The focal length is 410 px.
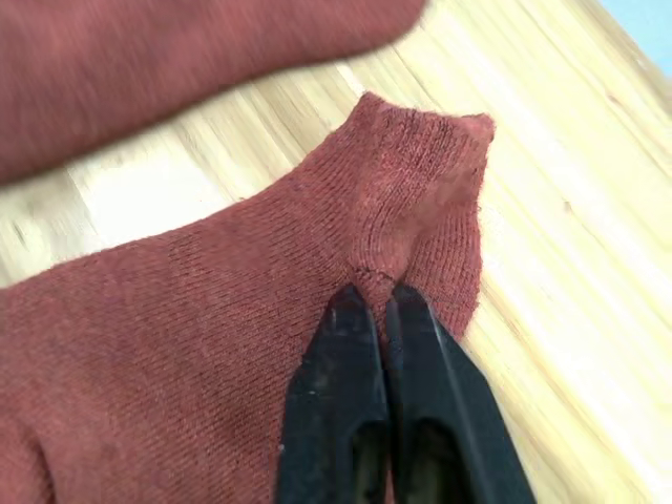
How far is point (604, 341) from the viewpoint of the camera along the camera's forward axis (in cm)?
13.7

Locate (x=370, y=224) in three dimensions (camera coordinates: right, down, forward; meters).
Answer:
(0.008, -0.005, 0.091)

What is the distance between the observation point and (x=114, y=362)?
0.292ft

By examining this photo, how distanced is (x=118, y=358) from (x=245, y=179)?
5.9cm

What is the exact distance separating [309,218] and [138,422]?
59 millimetres

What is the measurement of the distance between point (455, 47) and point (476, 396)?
0.506 ft

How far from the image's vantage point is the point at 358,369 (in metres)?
0.065

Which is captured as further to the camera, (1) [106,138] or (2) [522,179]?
(2) [522,179]

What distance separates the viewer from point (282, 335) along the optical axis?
9.4 centimetres

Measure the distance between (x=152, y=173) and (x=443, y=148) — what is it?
3.05 inches

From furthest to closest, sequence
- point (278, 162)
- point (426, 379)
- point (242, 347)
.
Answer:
point (278, 162) > point (242, 347) > point (426, 379)

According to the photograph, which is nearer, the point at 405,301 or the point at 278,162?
the point at 405,301

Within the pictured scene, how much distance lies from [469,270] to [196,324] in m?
0.068

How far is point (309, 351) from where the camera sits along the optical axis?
2.76 inches

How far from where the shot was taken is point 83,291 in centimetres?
9.7

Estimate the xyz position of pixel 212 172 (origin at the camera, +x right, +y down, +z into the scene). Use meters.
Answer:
(-0.036, -0.022, 0.119)

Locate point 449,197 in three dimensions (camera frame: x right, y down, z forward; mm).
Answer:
(28, -13, 101)

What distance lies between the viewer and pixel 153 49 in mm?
113

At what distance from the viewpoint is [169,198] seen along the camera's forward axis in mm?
108

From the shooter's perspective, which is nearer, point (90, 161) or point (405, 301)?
point (405, 301)

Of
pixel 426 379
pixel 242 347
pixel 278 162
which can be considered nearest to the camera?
pixel 426 379

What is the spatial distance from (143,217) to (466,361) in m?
0.083

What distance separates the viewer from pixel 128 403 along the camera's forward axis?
8.5 cm
